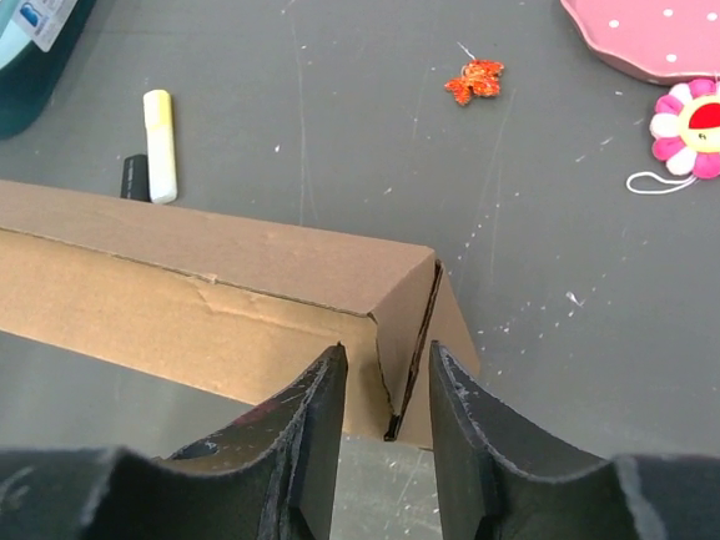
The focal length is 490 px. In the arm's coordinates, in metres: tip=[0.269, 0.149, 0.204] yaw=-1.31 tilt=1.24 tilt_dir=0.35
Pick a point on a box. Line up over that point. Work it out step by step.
Box: at (217, 303)
Where the gripper would land: (393, 360)
Gap right in the picture ≈ -0.062 m
Gap up in the picture ≈ 0.022 m
Picture right, in the arm's axes = (cos(yaw), sin(yaw)) = (cos(-1.31), sin(-1.31)) = (0.258, -0.966)
Picture up, in the arm's axes = (-sin(yaw), cos(yaw)) = (0.966, 0.258)
Move = gap right × picture right + gap up × picture up = -0.062 × (0.258, -0.966) + 0.022 × (0.966, 0.258) = (0.005, 0.066) m
Goal = tip + move = (0.269, 0.149) + (0.005, 0.066) = (0.274, 0.215) m
Length of the move = √(0.005² + 0.066²) = 0.066 m
Lined up already (within 0.02 m)? 0.066 ≥ 0.02, so no
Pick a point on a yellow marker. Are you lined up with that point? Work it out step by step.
Yellow marker: at (156, 100)
Where the gripper would land: (393, 360)
Gap right in the picture ≈ -0.265 m
Gap up in the picture ≈ 0.287 m
Picture right, in the arm's axes = (cos(yaw), sin(yaw)) = (cos(-1.31), sin(-1.31)) = (0.258, -0.966)
Picture up, in the arm's axes = (-sin(yaw), cos(yaw)) = (0.966, 0.258)
Move = gap right × picture right + gap up × picture up = -0.265 × (0.258, -0.966) + 0.287 × (0.966, 0.258) = (0.209, 0.330) m
Goal = tip + move = (0.269, 0.149) + (0.209, 0.330) = (0.478, 0.479) m
Length of the move = √(0.209² + 0.330²) = 0.391 m
Lined up (within 0.02 m)? 0.391 ≥ 0.02, so no
